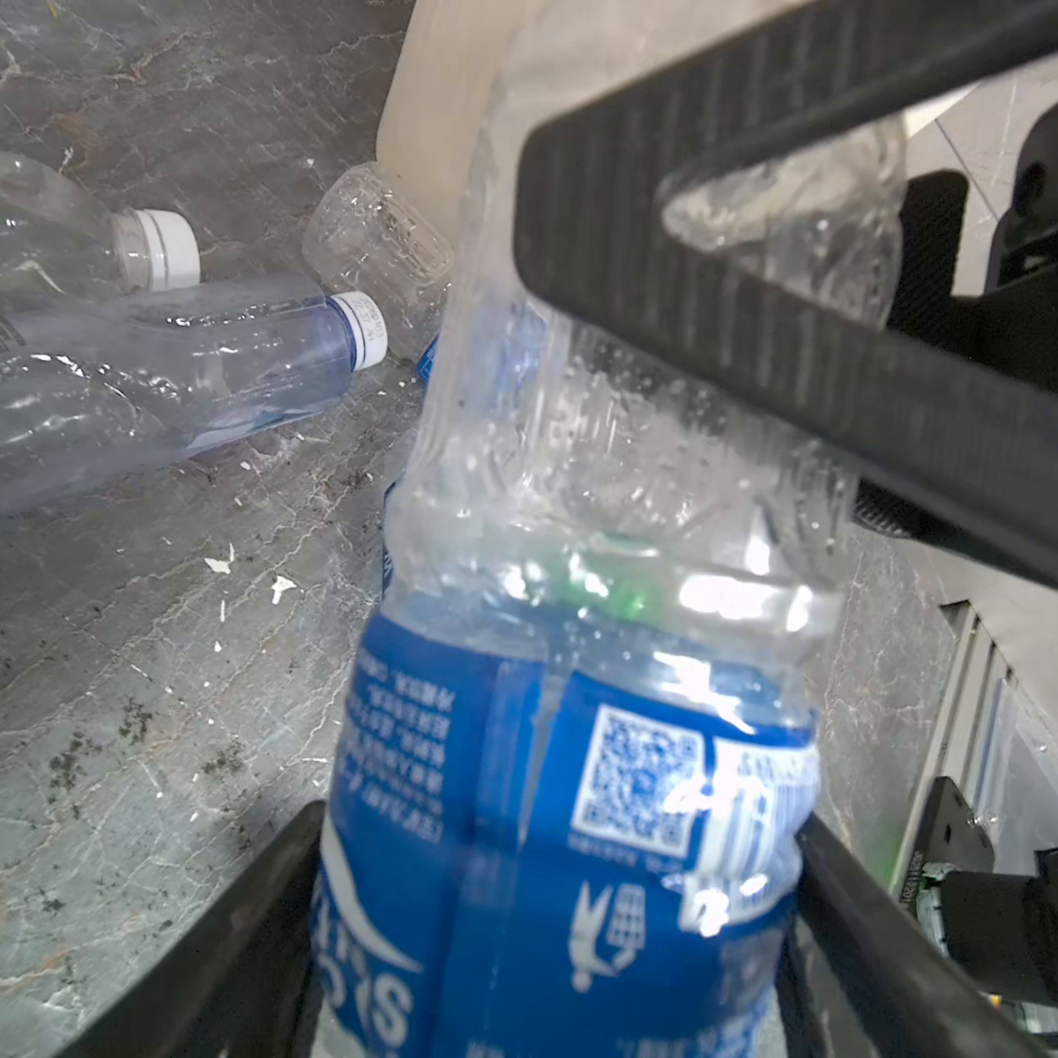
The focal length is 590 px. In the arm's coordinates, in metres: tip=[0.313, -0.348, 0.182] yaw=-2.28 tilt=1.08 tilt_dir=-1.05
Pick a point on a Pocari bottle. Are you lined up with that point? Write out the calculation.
Pocari bottle: at (574, 784)
Spot straight below the gripper: (306, 853)
Offset right in the picture ~ -0.020 m, ignoring height (the point only appears right of the landing spot because of the viewpoint)
Offset up in the picture ~ 0.004 m
Picture right, in the arm's axes = (cos(yaw), sin(yaw)) = (cos(-2.28), sin(-2.28)) = (-0.651, -0.759)
Picture up, in the arm's axes = (-sin(yaw), cos(yaw)) = (0.759, -0.651)
Move = offset right * picture right + offset up * picture up = -0.020 * (-0.651, -0.759) + 0.004 * (0.759, -0.651) = (0.016, 0.013) m
Target = tip + move = (0.313, -0.348) + (0.016, 0.013) = (0.329, -0.335) m
Distance to move = sqrt(0.016**2 + 0.013**2) = 0.021 m
Lined up (within 0.02 m)? 0.021 >= 0.02, so no
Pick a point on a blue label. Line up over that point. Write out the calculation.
Blue label: at (592, 920)
Spot straight below the gripper: (306, 853)
Offset right in the picture ~ -0.016 m, ignoring height (the point only appears right of the landing spot because of the viewpoint)
Offset up in the picture ~ -0.007 m
Picture right, in the arm's axes = (cos(yaw), sin(yaw)) = (cos(-2.28), sin(-2.28)) = (-0.651, -0.759)
Picture up, in the arm's axes = (-sin(yaw), cos(yaw)) = (0.759, -0.651)
Move = offset right * picture right + offset up * picture up = -0.016 * (-0.651, -0.759) + (-0.007) * (0.759, -0.651) = (0.005, 0.017) m
Target = tip + move = (0.313, -0.348) + (0.005, 0.017) = (0.318, -0.331) m
Distance to move = sqrt(0.005**2 + 0.017**2) = 0.018 m
Lined up before moving (within 0.02 m)? 0.018 < 0.02, so yes
